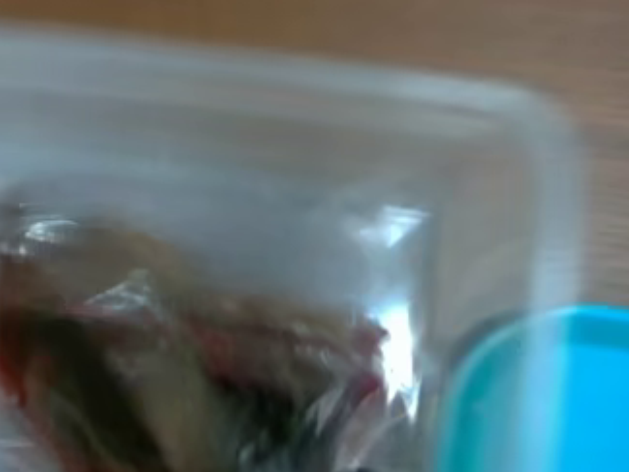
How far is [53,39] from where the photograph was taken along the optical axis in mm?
277

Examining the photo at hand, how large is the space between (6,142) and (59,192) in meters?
0.032

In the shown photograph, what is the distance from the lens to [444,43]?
0.274m

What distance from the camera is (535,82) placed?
0.889 feet

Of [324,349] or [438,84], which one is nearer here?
[324,349]

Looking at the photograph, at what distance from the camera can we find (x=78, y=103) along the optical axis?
0.265 metres

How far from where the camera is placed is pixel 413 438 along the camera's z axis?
9.50 inches

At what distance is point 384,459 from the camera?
0.790ft

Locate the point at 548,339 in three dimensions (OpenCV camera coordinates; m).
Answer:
(0.087, 0.039, 0.247)

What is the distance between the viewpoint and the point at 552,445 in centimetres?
24.5

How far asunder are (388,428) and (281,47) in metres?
0.164

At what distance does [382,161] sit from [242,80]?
6.9cm

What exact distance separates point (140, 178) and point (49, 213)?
0.044 meters

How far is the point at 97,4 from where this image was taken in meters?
0.280

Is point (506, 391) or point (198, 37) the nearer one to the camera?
point (506, 391)

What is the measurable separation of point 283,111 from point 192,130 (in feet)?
0.128

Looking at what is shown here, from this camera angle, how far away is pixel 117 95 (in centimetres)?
26.7

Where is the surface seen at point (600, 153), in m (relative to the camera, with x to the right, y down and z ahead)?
(0.112, -0.032, 0.266)

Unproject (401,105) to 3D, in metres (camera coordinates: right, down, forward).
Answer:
(0.035, -0.054, 0.270)

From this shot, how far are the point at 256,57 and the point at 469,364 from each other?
0.154 m
